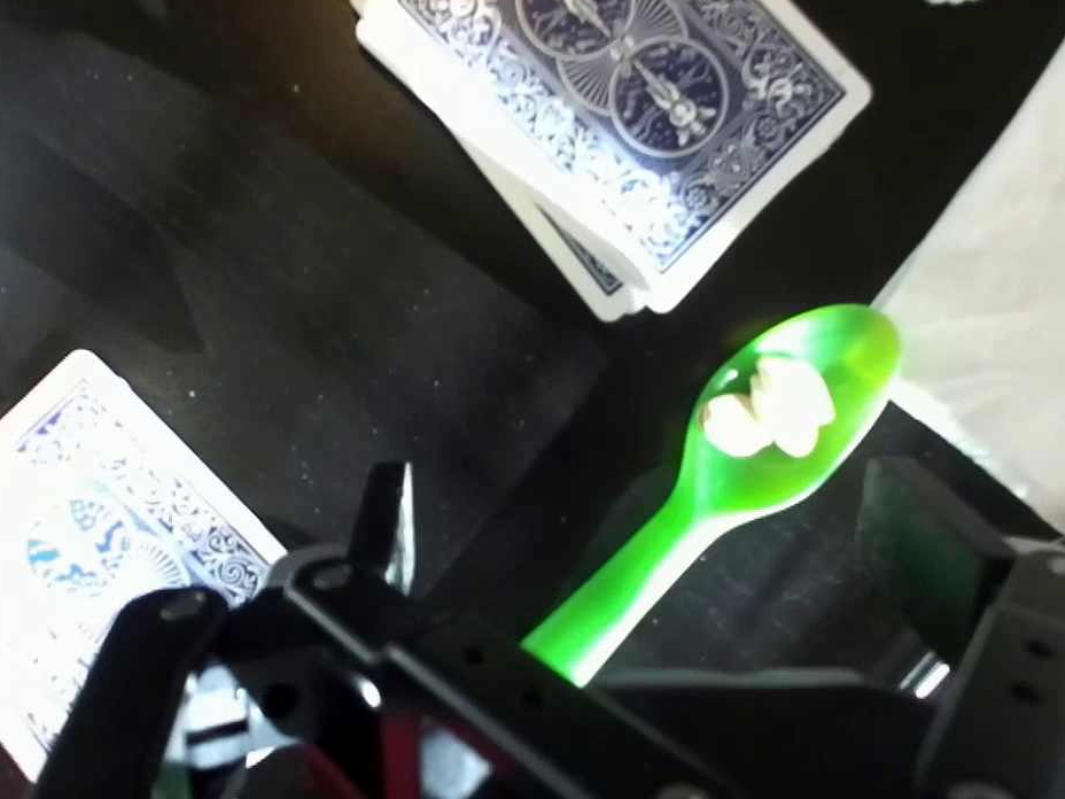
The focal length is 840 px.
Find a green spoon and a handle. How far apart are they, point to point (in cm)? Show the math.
Green spoon: pixel (731, 490), depth ≈ 17.7 cm
Handle: pixel (573, 642), depth ≈ 17.9 cm
Gap across the image ≈ 4.6 cm
Depth gap = 17.9 - 17.7 = 0.2 cm
Distance = √(gap across the image² + depth gap²) = √(4.6² + 0.2²) = 4.6 cm
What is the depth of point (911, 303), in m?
0.185
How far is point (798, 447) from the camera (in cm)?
17.5
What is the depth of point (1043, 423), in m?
0.188
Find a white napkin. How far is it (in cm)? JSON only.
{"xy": [1047, 301], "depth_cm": 18.6}
